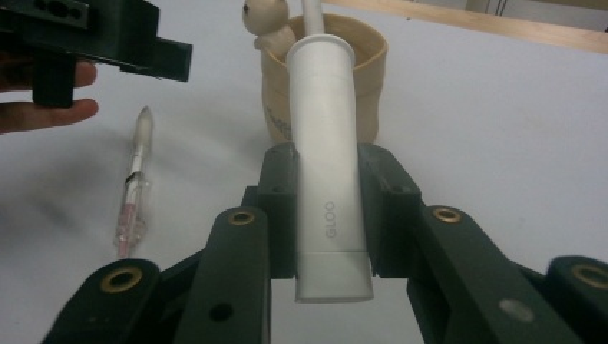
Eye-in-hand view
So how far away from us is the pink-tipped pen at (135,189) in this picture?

8.2in, roughly.

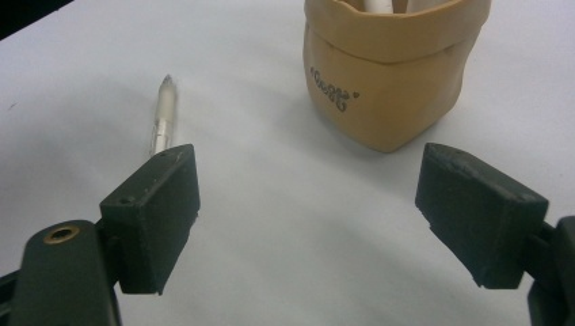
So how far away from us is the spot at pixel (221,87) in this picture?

8.5in, roughly.

